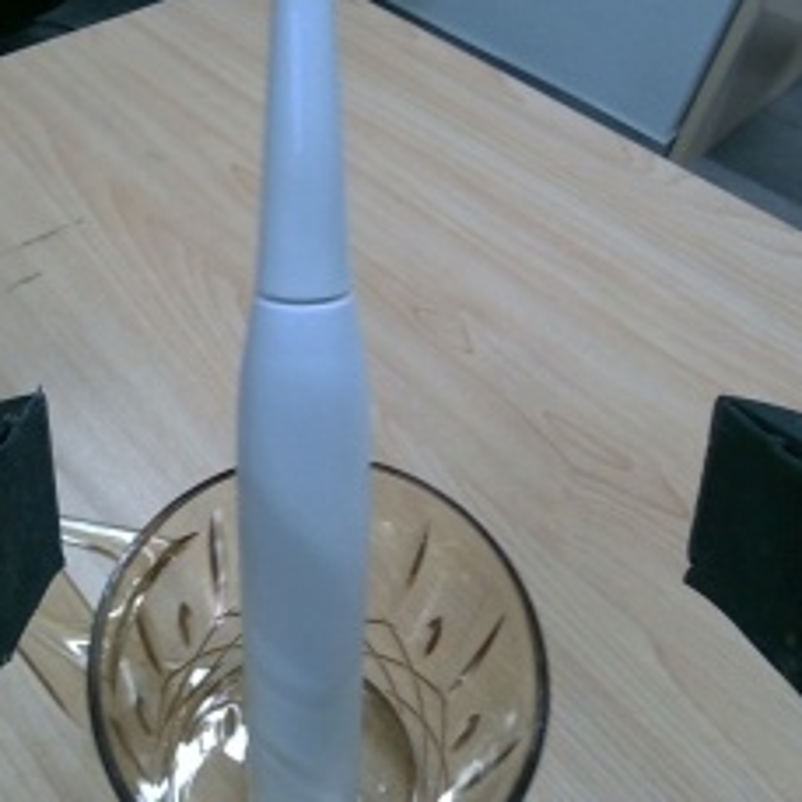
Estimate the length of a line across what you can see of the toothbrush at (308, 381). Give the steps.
Actual size: about 2.0 cm
Edge pixels: (243, 381), (365, 381)
Apparent size = 365 - 243 = 122 px
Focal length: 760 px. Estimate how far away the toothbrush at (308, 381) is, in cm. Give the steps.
Distance from the camera = focal length * actual size / apparent size = 760 * 2.0 / 122 = 12.5 cm
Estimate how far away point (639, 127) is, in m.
1.324
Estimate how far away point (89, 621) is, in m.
0.227
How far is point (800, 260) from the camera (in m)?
0.347
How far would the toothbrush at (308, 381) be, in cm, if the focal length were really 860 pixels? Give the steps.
Distance from the camera = focal length * actual size / apparent size = 860 * 2.0 / 122 = 14.1 cm
